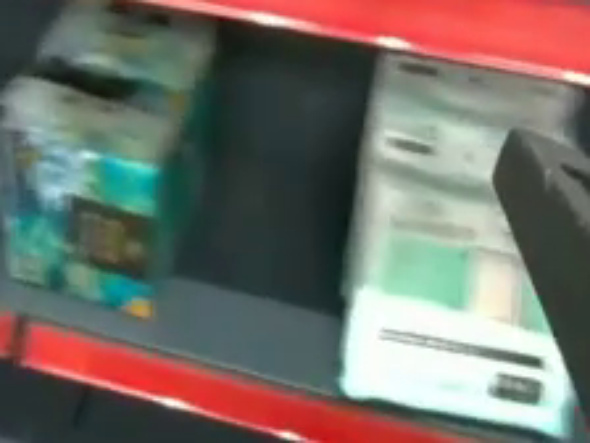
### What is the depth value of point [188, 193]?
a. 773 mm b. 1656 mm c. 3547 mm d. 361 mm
a. 773 mm

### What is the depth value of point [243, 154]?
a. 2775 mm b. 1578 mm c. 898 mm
c. 898 mm

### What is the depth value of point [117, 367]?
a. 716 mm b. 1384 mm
a. 716 mm

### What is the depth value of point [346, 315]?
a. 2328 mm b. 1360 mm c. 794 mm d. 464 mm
c. 794 mm

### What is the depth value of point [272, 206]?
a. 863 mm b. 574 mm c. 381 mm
a. 863 mm

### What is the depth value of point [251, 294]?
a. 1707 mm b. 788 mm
b. 788 mm

